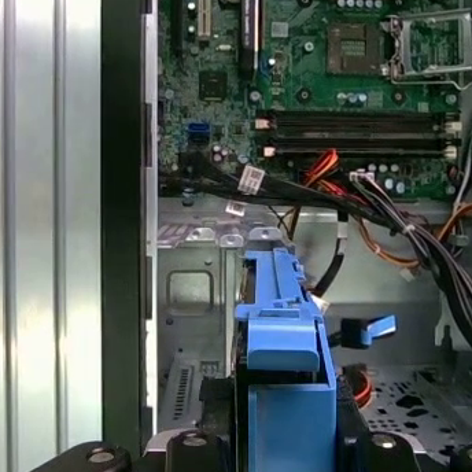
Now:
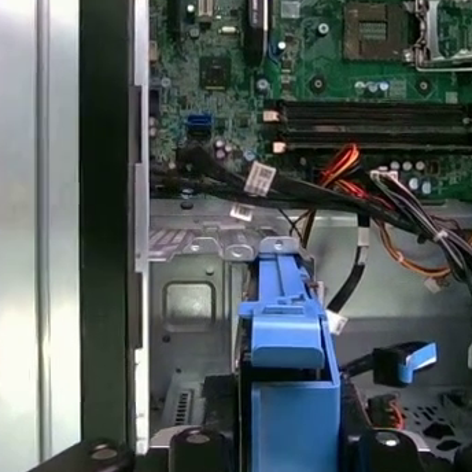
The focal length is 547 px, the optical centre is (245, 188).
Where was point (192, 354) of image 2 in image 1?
[192, 336]
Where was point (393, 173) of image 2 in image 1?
[369, 174]
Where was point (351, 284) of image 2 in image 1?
[332, 272]
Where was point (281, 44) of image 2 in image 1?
[272, 60]
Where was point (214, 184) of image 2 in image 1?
[212, 184]
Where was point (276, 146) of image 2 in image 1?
[267, 150]
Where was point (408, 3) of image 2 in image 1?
[384, 23]
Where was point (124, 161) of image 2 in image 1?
[137, 165]
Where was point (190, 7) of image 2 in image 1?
[190, 28]
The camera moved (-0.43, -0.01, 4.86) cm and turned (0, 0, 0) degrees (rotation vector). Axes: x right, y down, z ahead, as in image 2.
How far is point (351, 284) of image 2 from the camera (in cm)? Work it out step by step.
In image 1: (332, 272)
Lens distortion: small
Without the rotation = (332, 272) rotated by (0, 0, 0) degrees = (332, 272)
Shift in x = 332 − 351 = -19 px
Pixels from centre = 332 − 245 = 87 px
Depth = (focal length × move right − pixels from centre × move ahead) ÷ shift = (547 × (-0.43) − 87 × 4.86) ÷ (-19) = (-235.21 − 422.82) ÷ (-19) = -658.03 ÷ (-19) = 34.6 cm
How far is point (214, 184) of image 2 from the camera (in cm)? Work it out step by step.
In image 1: (212, 184)
Lens distortion: small
Without the rotation = (212, 184) rotated by (0, 0, 0) degrees = (212, 184)
Shift in x = 212 − 214 = -2 px, too small to triangulate
Depth ≈ 31.9 cm
